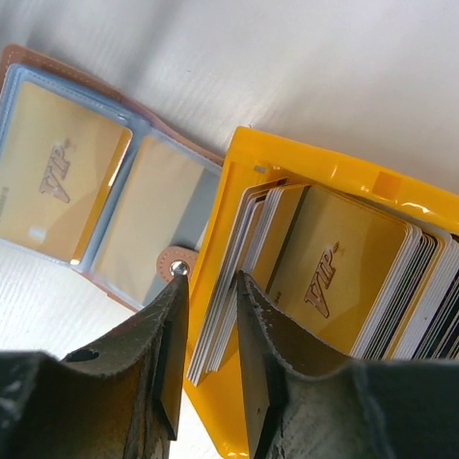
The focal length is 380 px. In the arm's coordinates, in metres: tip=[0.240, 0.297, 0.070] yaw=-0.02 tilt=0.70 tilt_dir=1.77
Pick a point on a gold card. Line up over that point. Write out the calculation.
Gold card: at (63, 150)
Where the gripper would land: (214, 280)
Offset right in the image ≈ -0.084 m
Offset up in the image ≈ 0.051 m
Image right, in the arm's axes = (cos(yaw), sin(yaw)) = (cos(-0.02), sin(-0.02)) = (1.000, -0.020)
Image up, in the arm's axes = (-sin(yaw), cos(yaw)) = (0.020, 1.000)
Move = offset right · image right + offset up · image up = -0.084 · (1.000, -0.020) + 0.051 · (0.020, 1.000) = (-0.083, 0.053) m
New position = tip + move = (0.240, 0.297) + (-0.083, 0.053) = (0.157, 0.350) m
Distance to move = √((-0.083)² + 0.053²) = 0.098 m
Lined up before the move (within 0.02 m)? 0.098 ≥ 0.02, so no
